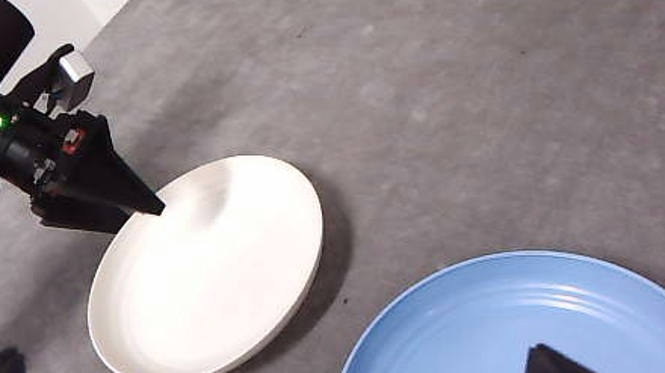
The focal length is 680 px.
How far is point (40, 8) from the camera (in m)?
1.424
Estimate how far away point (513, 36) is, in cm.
53.0
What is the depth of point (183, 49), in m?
0.753
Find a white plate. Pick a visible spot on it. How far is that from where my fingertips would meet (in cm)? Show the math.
Where the fingertips would meet: pixel (280, 368), depth ≈ 12.3 cm
White plate: pixel (197, 286), depth ≈ 51.2 cm
Forward = object depth - fingertip depth = 51.2 - 12.3 = 38.9 cm
Right of the fingertips ≈ -5.9 cm
Down from the fingertips ≈ 3.2 cm
Total distance = √(forward² + right² + down²) = √(38.9² + (-5.9)² + 3.2²) = 39.5 cm
